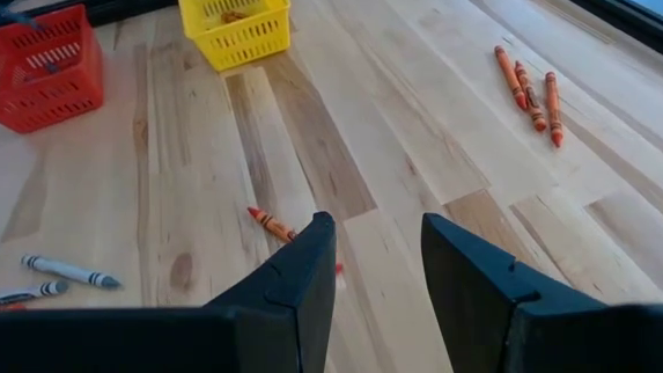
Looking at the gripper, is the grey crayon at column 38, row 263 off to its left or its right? Left for the grey crayon at column 38, row 263.
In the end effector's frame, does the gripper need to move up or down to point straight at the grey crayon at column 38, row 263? Move down.
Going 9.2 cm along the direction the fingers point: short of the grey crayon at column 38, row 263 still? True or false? True.
